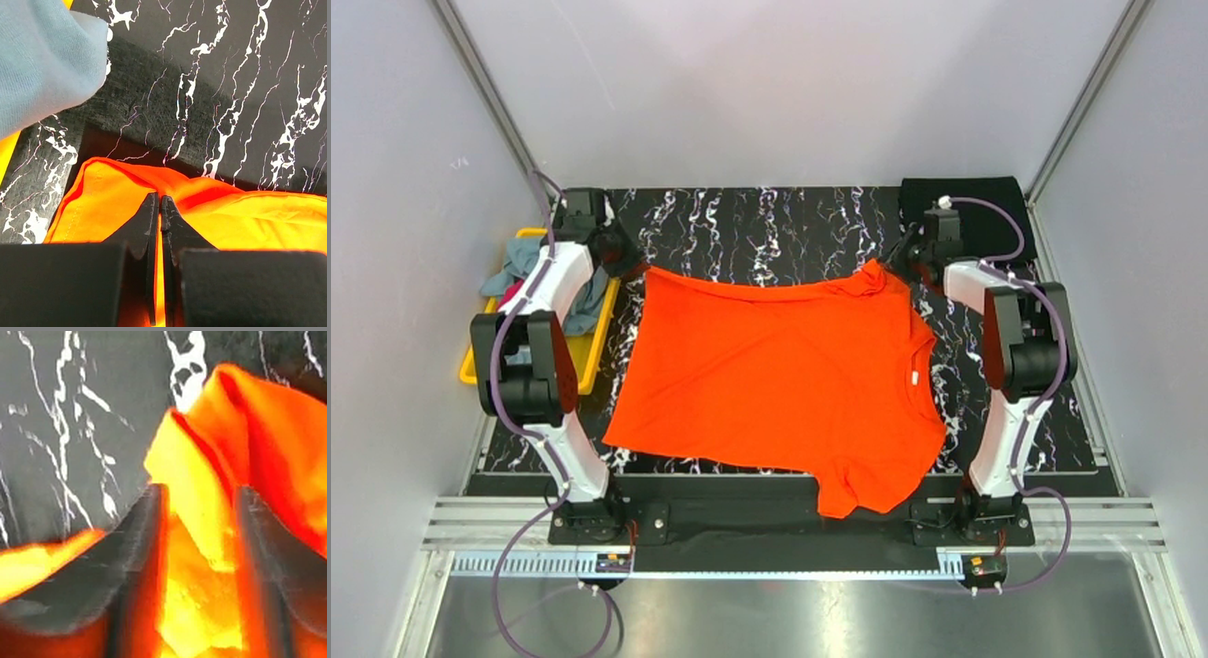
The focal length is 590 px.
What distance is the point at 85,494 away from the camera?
0.257m

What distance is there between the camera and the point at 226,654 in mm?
201

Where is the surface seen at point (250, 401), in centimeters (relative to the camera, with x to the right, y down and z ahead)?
(2.5, -2.7, 16.8)

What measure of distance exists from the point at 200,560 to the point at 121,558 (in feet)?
0.256

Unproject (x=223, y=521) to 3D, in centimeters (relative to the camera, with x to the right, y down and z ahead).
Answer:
(1.7, 0.7, 16.5)

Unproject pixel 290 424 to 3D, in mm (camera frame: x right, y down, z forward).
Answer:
(36, -20, 165)

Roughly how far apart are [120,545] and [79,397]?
0.149 meters

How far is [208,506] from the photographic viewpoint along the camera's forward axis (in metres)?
0.166

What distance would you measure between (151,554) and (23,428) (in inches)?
6.79

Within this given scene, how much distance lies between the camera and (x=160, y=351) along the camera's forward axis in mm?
214

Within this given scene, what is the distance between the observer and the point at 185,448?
0.553ft

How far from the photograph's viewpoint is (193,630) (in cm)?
18.9

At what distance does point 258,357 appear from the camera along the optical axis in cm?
18.8

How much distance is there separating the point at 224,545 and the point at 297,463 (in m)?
0.031

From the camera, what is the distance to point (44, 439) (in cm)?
26.7

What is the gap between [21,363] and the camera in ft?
0.873
